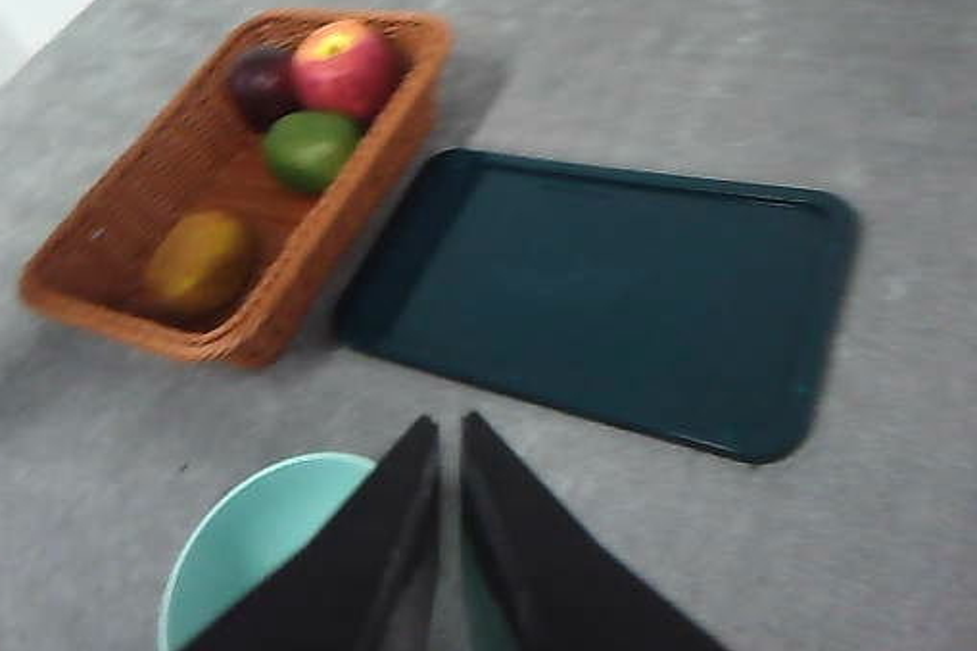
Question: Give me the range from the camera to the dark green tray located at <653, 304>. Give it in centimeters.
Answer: 45.6 centimeters

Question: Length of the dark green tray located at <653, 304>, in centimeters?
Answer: 26.5 centimeters

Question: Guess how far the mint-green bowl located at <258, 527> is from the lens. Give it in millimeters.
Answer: 401 millimeters

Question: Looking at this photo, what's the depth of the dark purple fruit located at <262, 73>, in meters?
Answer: 0.598 meters

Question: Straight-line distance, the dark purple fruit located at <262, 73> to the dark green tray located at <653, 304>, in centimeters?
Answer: 31.3 centimeters

